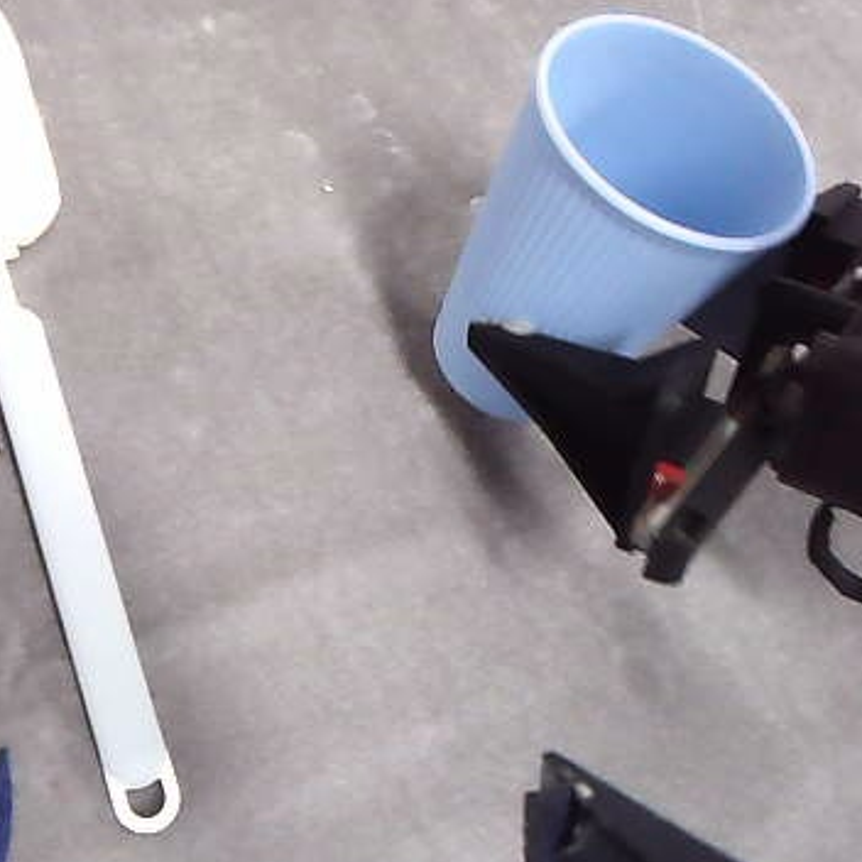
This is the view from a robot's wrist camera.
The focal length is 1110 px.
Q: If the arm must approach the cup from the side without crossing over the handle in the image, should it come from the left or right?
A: right
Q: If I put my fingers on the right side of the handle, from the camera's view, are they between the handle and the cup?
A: yes
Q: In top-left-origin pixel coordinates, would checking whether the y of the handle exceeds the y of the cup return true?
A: yes
